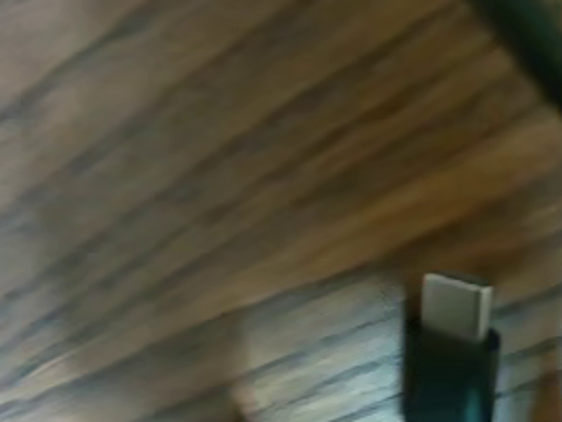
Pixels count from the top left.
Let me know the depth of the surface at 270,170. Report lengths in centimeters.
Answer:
~8 cm
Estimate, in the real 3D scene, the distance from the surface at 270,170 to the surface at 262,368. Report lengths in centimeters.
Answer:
~3 cm
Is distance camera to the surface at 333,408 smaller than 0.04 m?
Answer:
No
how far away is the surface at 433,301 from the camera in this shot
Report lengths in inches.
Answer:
~3 in
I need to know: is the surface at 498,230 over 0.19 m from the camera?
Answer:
No
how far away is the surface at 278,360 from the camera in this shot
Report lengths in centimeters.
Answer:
~9 cm
